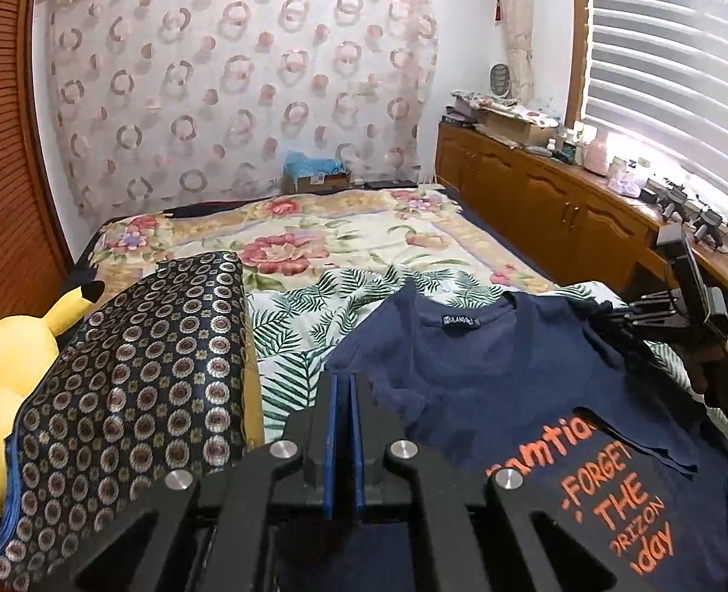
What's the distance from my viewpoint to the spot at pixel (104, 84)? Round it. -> ~1.1 m
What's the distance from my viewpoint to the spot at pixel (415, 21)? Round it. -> ~1.5 m
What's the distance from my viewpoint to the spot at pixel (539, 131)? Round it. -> ~1.4 m
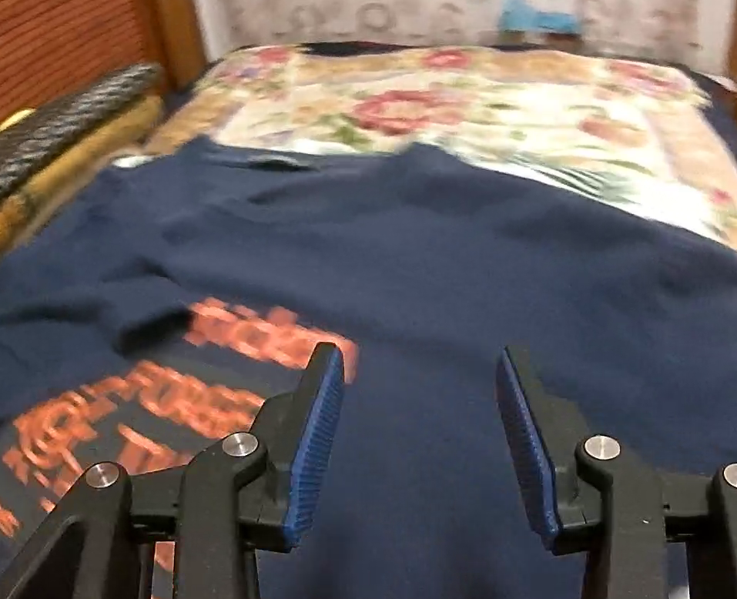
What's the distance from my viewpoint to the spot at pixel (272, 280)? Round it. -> ~0.3 m
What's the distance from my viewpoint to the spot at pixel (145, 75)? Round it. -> ~0.4 m
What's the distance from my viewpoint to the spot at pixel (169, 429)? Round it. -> ~0.2 m
